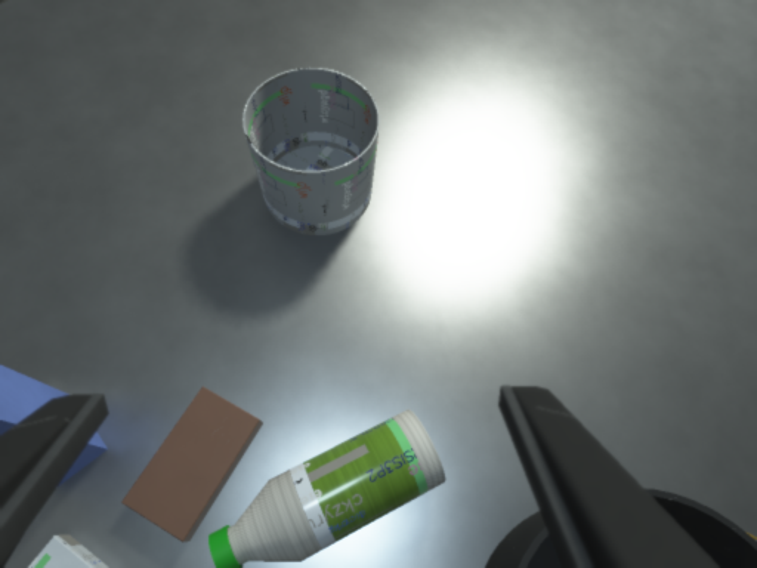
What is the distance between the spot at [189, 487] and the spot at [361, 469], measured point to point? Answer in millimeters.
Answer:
134mm
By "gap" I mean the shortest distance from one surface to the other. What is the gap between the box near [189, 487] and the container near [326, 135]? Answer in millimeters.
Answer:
170mm
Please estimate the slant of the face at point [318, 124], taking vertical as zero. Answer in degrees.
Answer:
1 deg
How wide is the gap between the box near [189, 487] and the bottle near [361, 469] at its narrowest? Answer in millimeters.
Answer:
18mm
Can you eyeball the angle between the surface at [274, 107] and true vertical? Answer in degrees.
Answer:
1 deg
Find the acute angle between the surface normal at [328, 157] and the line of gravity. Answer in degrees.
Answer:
0 deg
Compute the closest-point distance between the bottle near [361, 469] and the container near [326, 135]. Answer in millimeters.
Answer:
189mm
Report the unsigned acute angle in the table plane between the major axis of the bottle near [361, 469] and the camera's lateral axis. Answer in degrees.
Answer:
27 deg
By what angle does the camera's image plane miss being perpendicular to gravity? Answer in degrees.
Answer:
25 deg
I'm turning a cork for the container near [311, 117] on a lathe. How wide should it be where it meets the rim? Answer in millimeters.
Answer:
112mm
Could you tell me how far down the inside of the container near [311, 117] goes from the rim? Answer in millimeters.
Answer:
100mm
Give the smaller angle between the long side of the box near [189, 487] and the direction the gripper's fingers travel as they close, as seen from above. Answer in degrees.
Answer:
60 deg
